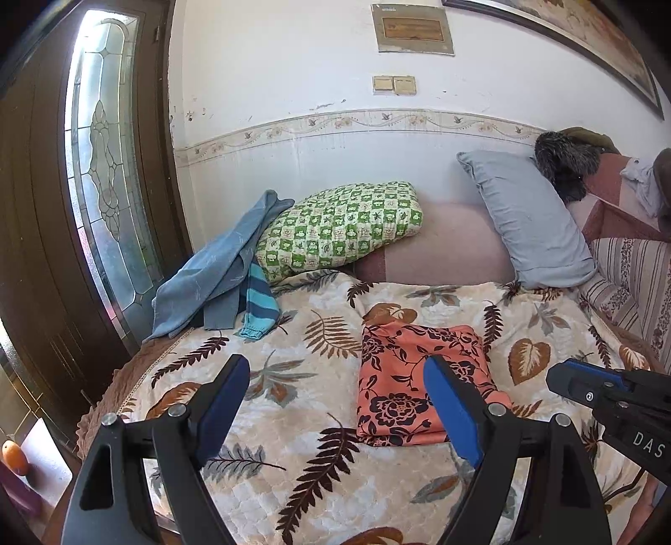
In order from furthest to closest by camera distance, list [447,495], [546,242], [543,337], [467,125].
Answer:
[467,125], [546,242], [543,337], [447,495]

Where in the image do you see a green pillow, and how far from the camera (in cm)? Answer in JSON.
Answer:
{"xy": [340, 227], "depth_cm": 71.7}

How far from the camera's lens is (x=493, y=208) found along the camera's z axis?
70.8 centimetres

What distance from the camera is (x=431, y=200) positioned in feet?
3.175

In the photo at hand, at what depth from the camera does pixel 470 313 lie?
23.45 inches

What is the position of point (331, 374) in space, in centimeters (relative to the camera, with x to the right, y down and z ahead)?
(-0.6, 16.3, 46.9)

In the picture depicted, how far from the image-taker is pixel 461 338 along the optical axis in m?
0.458

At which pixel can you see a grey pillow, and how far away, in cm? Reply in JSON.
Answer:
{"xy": [529, 218], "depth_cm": 61.5}

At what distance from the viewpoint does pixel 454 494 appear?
0.753 feet

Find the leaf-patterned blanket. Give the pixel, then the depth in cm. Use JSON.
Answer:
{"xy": [294, 419], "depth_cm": 36.5}

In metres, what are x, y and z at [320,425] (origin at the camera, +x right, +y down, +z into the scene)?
(-0.023, 0.214, 0.363)

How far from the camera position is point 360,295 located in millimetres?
704

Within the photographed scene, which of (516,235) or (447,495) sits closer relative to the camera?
(447,495)

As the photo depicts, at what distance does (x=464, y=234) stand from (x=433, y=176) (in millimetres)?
330

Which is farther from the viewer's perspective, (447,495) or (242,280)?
(242,280)

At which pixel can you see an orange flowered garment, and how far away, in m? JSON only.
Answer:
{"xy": [415, 382], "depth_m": 0.384}

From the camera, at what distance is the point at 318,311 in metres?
0.654

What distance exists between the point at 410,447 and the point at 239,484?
252mm

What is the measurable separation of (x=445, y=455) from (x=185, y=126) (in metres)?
1.549

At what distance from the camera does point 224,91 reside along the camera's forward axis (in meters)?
0.854

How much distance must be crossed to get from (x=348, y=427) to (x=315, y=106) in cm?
109.1
